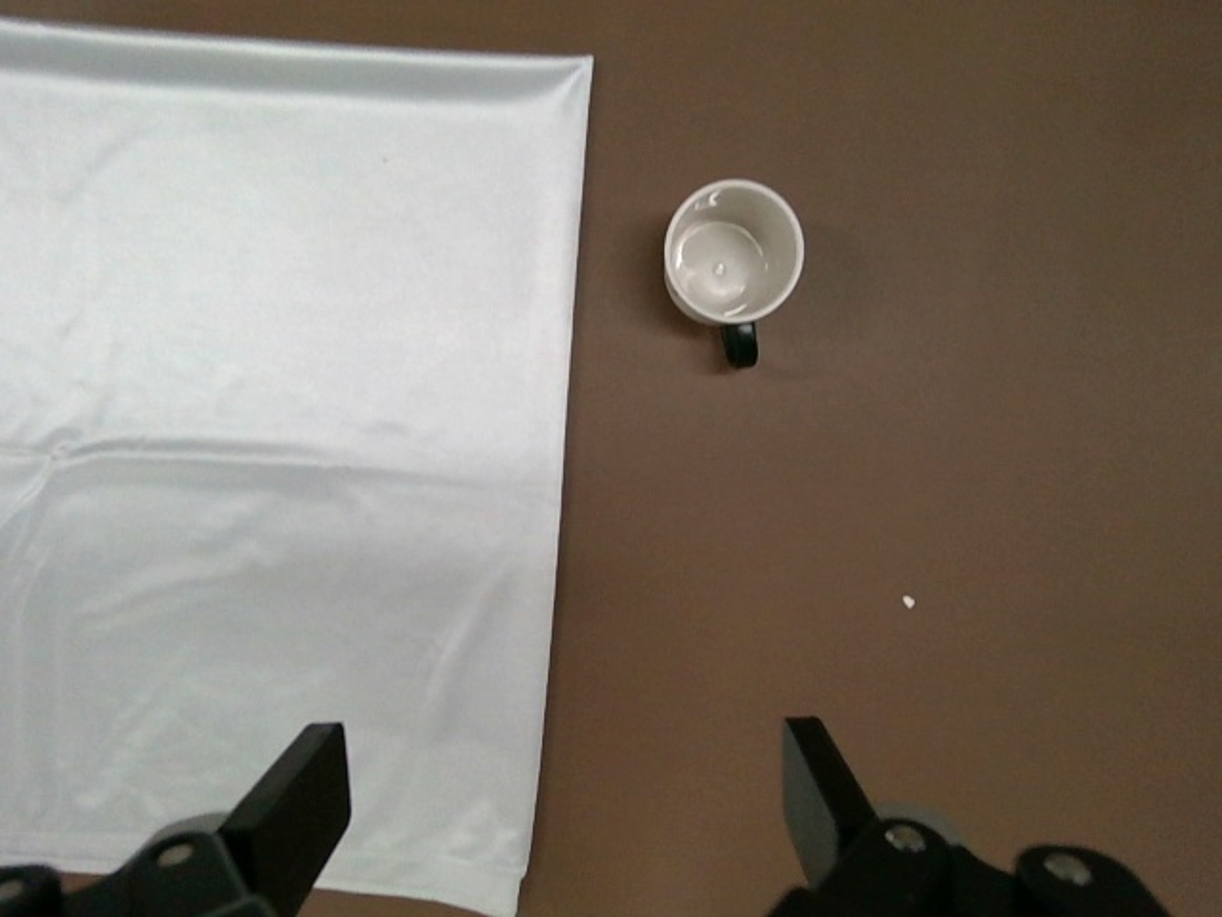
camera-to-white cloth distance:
24 inches.
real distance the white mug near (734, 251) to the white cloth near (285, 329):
14 inches.
